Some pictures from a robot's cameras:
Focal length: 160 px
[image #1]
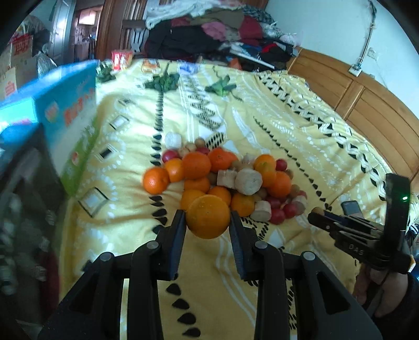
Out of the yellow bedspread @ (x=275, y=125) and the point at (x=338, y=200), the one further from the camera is the yellow bedspread @ (x=275, y=125).
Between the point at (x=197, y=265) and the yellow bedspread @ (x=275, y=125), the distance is forty-nine centimetres.
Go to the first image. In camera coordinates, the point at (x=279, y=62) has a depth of one hundred seven centimetres.
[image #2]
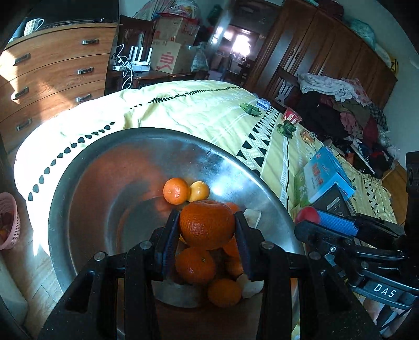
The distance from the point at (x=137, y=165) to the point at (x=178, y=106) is thirty-seven centimetres.
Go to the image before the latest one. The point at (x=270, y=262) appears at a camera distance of six centimetres.
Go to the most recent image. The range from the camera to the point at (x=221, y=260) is twenty centimetres.
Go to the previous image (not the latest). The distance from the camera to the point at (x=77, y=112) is fifteen centimetres.
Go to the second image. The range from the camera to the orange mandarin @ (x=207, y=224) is ten centimetres.
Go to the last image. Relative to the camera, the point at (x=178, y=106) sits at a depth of forty-nine centimetres.
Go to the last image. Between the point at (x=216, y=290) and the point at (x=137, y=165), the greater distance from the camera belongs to the point at (x=137, y=165).
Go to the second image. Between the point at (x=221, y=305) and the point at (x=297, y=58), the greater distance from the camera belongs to the point at (x=297, y=58).
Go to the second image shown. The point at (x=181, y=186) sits twenty-two centimetres from the camera.
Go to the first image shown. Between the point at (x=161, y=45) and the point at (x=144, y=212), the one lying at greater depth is the point at (x=161, y=45).
